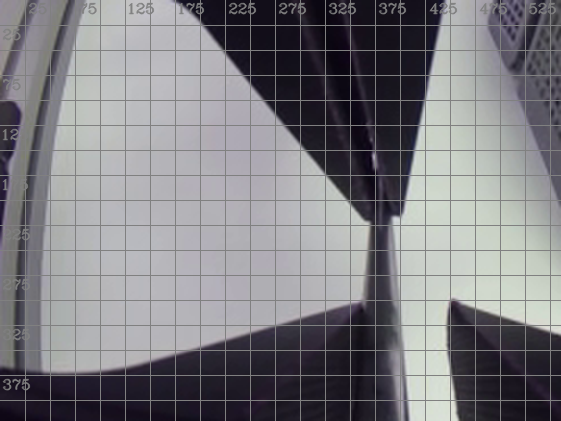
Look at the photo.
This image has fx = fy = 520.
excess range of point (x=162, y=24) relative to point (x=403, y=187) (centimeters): 22
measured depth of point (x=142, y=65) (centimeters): 32
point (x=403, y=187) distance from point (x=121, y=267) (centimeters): 17
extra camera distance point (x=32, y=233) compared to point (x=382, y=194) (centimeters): 13
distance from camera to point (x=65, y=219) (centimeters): 27
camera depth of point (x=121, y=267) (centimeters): 25
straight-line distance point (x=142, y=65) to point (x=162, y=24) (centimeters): 4
